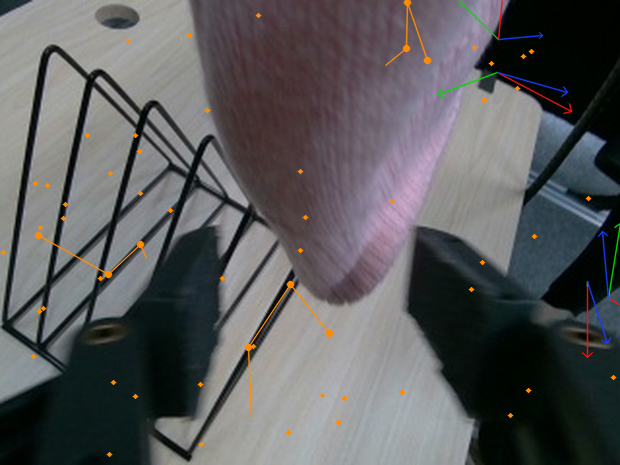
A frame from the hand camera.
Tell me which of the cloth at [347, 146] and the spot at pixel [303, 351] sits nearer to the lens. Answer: The cloth at [347, 146] is closer.
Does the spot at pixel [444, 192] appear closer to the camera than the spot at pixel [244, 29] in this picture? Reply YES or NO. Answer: NO
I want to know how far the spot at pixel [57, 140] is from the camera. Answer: Around 37.6 cm.
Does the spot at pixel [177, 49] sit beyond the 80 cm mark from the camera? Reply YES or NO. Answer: NO
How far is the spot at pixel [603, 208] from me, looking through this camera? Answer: Estimated at 149.2 cm.
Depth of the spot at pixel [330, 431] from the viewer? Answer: Somewhere near 30.7 cm.
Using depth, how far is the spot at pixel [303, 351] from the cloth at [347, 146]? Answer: About 26.8 cm, straight-line.
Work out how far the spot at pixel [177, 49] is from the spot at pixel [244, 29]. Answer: Estimated: 46.1 cm.
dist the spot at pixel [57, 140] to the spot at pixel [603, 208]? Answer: My estimate is 165.9 cm.
